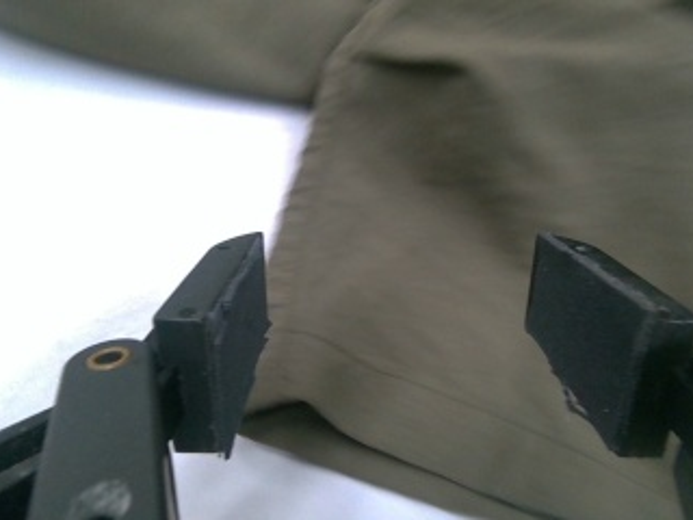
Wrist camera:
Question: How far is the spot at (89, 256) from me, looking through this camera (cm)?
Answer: Maybe 15.4 cm.

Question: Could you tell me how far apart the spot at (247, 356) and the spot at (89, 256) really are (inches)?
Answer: Roughly 3.8 in in a straight line.

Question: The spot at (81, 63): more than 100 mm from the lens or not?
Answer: yes

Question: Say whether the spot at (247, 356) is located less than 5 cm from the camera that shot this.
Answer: no

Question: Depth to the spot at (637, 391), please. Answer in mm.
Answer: About 71 mm.

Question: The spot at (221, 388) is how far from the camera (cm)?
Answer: 7.3 cm or so.

